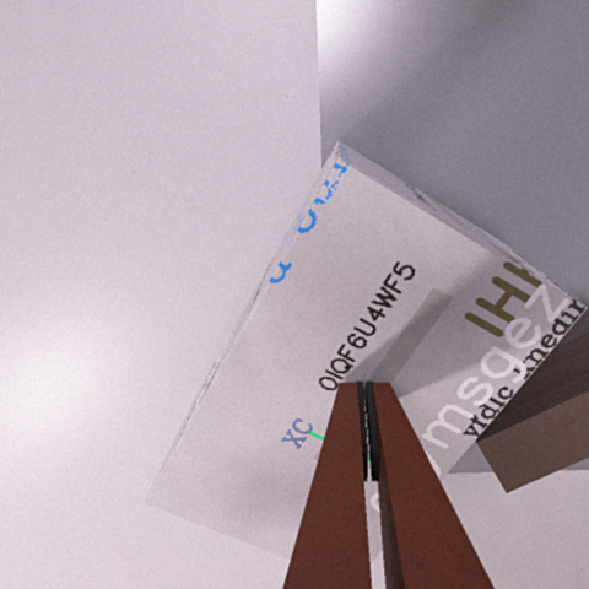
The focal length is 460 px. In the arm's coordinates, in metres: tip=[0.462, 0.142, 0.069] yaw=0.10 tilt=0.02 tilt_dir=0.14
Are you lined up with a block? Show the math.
Block: pixel (581, 405)
Spot straight below the gripper: (364, 391)
Offset right in the image ≈ 0.093 m
Offset up in the image ≈ -0.029 m
Image right, in the arm's axes = (cos(yaw), sin(yaw)) = (cos(0.10), sin(0.10)) = (0.995, 0.100)
Image up, in the arm's axes = (-sin(yaw), cos(yaw)) = (-0.100, 0.995)
Move = offset right * image right + offset up * image up = 0.093 * (0.995, 0.100) + (-0.029) * (-0.100, 0.995) = (0.095, -0.020) m
New position = tip + move = (0.462, 0.142) + (0.095, -0.020) = (0.557, 0.122) m
Distance to move = sqrt(0.095^2 + (-0.020)^2) = 0.097 m
Lined up (within 0.02 m)? 0.097 >= 0.02, so no
